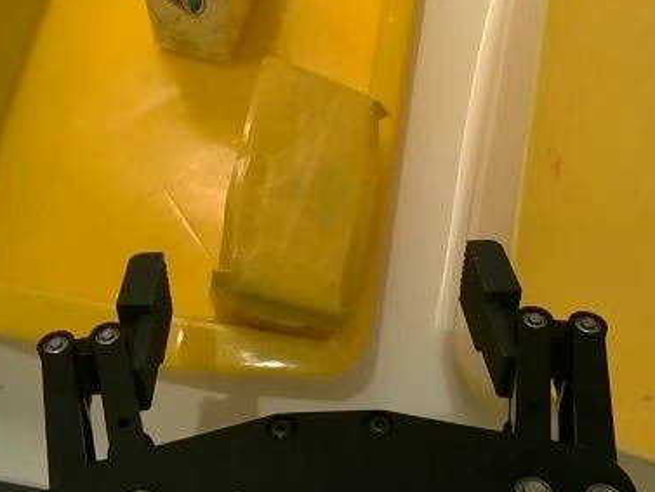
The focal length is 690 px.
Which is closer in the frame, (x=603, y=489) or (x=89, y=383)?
(x=603, y=489)

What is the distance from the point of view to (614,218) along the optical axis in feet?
0.98

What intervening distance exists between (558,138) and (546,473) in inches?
8.68

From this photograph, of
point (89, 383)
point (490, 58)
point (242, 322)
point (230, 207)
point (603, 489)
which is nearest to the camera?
point (603, 489)

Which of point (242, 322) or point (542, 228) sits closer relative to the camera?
point (242, 322)

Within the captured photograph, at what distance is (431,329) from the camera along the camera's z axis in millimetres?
287

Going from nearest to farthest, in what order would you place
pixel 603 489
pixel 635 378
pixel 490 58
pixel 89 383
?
pixel 603 489
pixel 89 383
pixel 635 378
pixel 490 58

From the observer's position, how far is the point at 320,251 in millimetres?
177

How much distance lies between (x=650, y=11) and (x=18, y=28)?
294mm

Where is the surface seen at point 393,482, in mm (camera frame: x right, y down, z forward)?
(10, 38, 112)

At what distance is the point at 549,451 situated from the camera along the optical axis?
0.12 meters

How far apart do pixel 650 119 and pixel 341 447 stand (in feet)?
0.84

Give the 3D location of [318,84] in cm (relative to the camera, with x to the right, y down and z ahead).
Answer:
(-0.3, -4.5, 18.7)

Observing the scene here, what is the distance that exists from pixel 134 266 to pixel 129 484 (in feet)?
0.23

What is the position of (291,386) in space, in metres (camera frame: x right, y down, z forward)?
(-0.015, 0.056, 0.276)

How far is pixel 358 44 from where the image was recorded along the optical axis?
1.032 ft

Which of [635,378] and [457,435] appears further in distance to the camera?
[635,378]

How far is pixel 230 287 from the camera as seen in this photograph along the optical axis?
0.581 ft

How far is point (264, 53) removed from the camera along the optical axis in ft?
1.02

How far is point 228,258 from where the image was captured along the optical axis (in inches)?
6.89

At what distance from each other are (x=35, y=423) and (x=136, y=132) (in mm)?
128

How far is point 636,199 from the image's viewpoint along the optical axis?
30.1 cm

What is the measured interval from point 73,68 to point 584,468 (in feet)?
0.90
